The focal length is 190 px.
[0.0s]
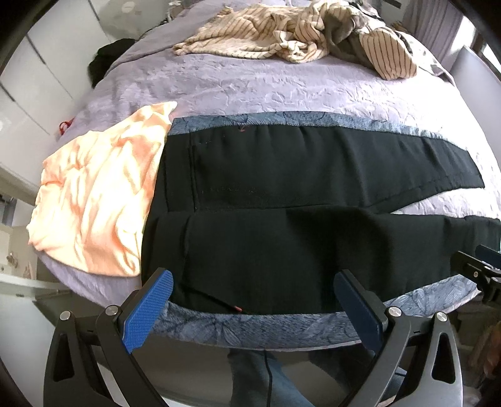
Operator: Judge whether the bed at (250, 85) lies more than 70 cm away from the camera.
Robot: Nope
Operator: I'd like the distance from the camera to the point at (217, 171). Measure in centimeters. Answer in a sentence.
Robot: The camera depth at the point at (217, 171) is 26.9 cm.
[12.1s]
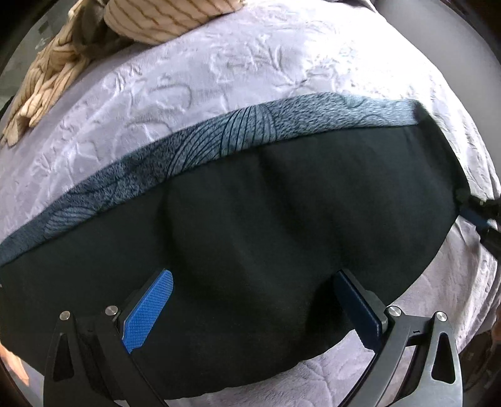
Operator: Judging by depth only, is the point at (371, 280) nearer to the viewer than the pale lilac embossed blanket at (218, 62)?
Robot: Yep
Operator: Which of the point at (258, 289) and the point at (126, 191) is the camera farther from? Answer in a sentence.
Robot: Looking at the point at (258, 289) and the point at (126, 191), the one further back is the point at (126, 191).
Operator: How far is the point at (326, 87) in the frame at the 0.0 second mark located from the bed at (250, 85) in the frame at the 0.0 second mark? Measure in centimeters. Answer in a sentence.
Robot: From the point at (326, 87) in the frame at the 0.0 second mark to the bed at (250, 85) in the frame at the 0.0 second mark it is 16.6 cm.
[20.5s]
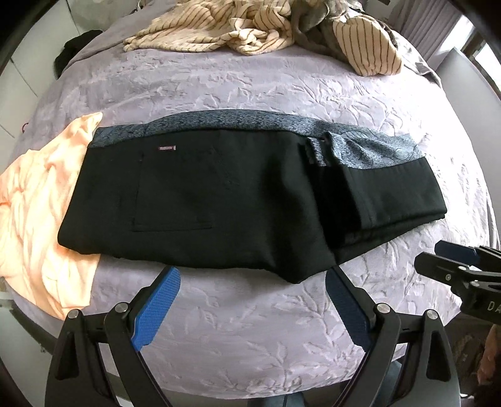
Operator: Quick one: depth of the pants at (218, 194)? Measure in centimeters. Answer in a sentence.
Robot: In camera coordinates, the pants at (218, 194) have a depth of 21.1 cm.
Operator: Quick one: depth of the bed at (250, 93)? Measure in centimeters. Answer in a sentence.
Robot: The camera's distance to the bed at (250, 93) comes out to 26.9 cm.
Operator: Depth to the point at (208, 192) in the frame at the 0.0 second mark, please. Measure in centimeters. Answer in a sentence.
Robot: The point at (208, 192) in the frame at the 0.0 second mark has a depth from the camera of 26.1 cm.
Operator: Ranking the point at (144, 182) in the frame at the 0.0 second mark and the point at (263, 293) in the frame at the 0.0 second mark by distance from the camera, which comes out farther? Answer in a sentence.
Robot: Of the point at (144, 182) in the frame at the 0.0 second mark and the point at (263, 293) in the frame at the 0.0 second mark, the more remote from the camera is the point at (144, 182) in the frame at the 0.0 second mark.
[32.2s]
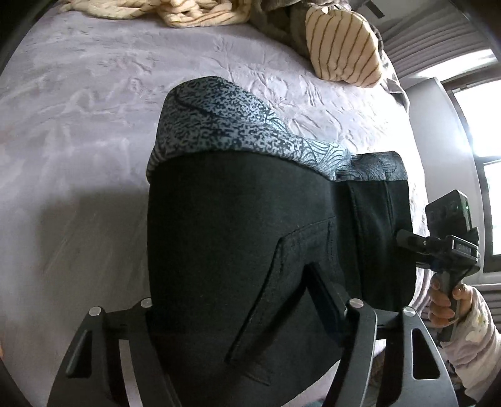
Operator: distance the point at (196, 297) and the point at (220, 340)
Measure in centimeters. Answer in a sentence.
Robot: The straight-line distance between the point at (196, 297) and the point at (220, 340) is 2.2 cm.
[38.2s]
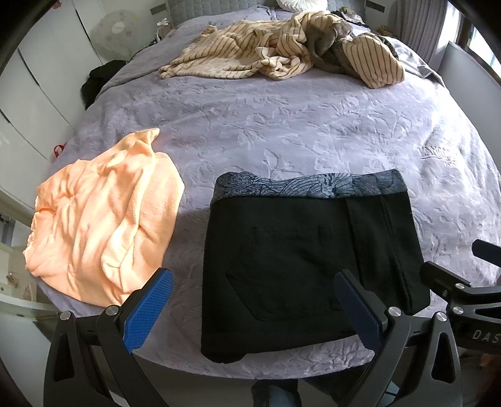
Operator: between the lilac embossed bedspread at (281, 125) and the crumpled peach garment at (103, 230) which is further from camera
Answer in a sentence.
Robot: Of the two, the lilac embossed bedspread at (281, 125) and the crumpled peach garment at (103, 230), the farther is the lilac embossed bedspread.
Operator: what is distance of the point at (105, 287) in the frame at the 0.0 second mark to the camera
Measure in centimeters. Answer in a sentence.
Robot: Along the camera's viewing axis, the point at (105, 287) in the frame at the 0.0 second mark is 24.1 cm out.
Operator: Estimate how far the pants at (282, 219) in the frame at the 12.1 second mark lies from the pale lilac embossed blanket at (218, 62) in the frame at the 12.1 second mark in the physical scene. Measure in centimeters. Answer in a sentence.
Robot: In the real scene, the pale lilac embossed blanket at (218, 62) in the frame at the 12.1 second mark and the pants at (282, 219) in the frame at the 12.1 second mark are separated by 15.0 cm, point to point.
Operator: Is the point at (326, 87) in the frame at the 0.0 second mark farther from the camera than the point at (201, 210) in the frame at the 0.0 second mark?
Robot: Yep
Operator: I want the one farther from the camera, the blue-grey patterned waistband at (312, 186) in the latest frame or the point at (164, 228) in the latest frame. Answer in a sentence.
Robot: Of the blue-grey patterned waistband at (312, 186) in the latest frame and the point at (164, 228) in the latest frame, the camera is farther from the point at (164, 228) in the latest frame.
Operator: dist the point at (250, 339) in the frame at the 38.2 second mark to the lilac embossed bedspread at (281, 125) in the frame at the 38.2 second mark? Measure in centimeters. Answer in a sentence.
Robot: The segment joining the point at (250, 339) in the frame at the 38.2 second mark and the lilac embossed bedspread at (281, 125) in the frame at the 38.2 second mark has a length of 37.0 cm.
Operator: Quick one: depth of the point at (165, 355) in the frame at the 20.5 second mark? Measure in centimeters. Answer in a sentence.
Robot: In camera coordinates, the point at (165, 355) in the frame at the 20.5 second mark has a depth of 16.4 cm.
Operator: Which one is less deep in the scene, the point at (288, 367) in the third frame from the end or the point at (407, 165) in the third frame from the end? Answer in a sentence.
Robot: Of the point at (288, 367) in the third frame from the end and the point at (407, 165) in the third frame from the end, nearest the camera position is the point at (288, 367) in the third frame from the end.
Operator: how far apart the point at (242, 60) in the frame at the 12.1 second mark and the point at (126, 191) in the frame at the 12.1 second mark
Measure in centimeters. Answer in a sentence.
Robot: The direct distance between the point at (242, 60) in the frame at the 12.1 second mark and the point at (126, 191) in the frame at the 12.1 second mark works out to 15.5 cm.
